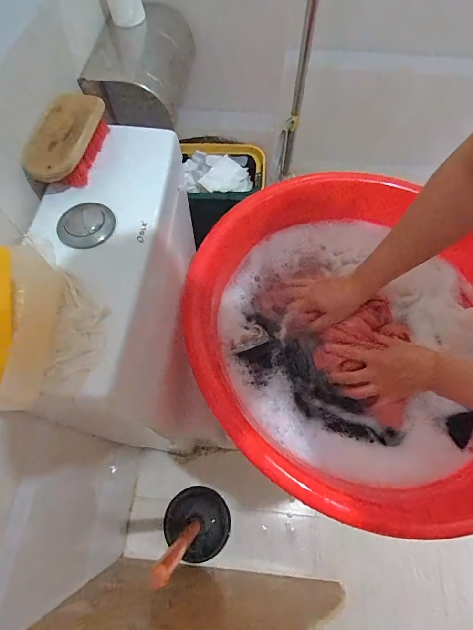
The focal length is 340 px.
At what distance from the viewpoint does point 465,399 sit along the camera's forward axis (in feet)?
1.403

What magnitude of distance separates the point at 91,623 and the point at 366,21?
4.003 feet

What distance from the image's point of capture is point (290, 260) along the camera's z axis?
607 mm

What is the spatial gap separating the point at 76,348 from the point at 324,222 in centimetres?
49.6

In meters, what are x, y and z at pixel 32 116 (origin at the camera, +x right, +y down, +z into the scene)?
(-0.213, -0.208, 0.347)

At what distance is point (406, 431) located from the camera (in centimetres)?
48.7

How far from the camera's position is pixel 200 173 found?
715mm

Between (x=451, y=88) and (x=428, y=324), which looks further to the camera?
(x=451, y=88)

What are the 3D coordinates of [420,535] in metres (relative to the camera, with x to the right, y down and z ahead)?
(0.198, 0.239, 0.375)

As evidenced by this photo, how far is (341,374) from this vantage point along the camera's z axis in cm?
51.1

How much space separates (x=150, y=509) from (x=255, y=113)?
38.59 inches

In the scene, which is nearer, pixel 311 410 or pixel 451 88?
pixel 311 410

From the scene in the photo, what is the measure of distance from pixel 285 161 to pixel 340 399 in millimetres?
677

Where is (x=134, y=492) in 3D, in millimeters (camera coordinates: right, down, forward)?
(-263, 455, 870)

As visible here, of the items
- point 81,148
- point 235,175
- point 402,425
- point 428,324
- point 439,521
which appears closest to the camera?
point 81,148

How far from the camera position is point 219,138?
2.446 ft

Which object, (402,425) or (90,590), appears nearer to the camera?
(402,425)

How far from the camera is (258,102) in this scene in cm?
74.5

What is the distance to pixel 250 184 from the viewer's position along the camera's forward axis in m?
0.740

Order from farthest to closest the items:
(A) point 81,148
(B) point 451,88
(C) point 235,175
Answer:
(B) point 451,88 > (C) point 235,175 > (A) point 81,148

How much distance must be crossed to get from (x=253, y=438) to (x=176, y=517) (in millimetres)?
559

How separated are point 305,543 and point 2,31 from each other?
121.9cm

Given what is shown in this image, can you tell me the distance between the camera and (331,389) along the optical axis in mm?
512
